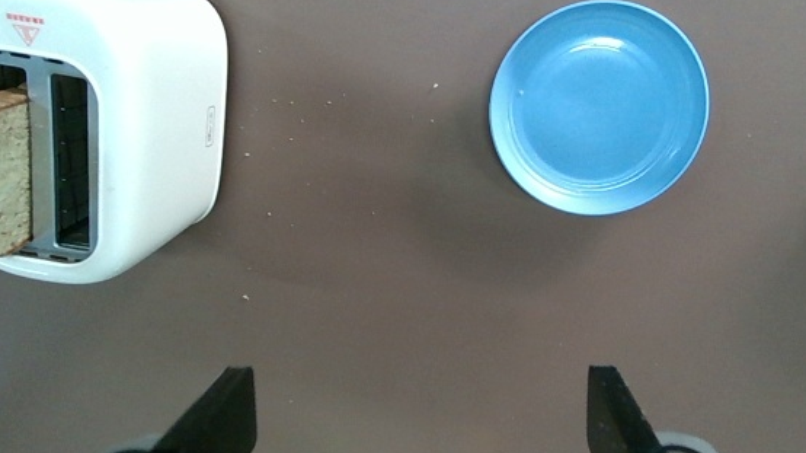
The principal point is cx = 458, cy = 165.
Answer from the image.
From the gripper's fingertips, what is the position of the toaster, in cm? Axes: x right, y down, z forward.
Answer:
(-21.6, -13.5, 21.0)
In cm, what are the coordinates of the slice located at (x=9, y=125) in a camera-aligned frame (x right, y down, z forward) whose origin is the gripper's fingertip point?
Answer:
(-28.9, -8.8, 20.7)
